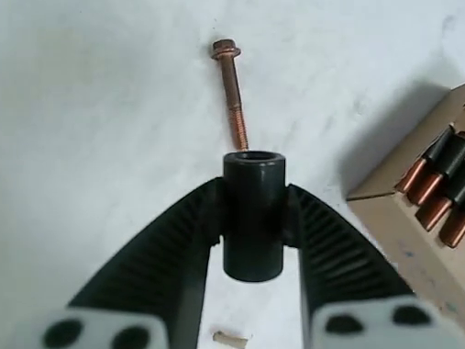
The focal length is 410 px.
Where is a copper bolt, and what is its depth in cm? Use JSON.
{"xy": [230, 89], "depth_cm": 27.6}
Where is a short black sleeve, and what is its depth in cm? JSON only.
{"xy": [252, 227], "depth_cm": 12.2}
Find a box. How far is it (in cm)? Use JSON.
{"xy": [404, 231], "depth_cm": 25.6}
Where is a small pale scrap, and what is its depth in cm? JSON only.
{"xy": [230, 337], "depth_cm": 24.2}
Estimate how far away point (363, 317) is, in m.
0.076
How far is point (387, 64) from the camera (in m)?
0.333
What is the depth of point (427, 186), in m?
0.296
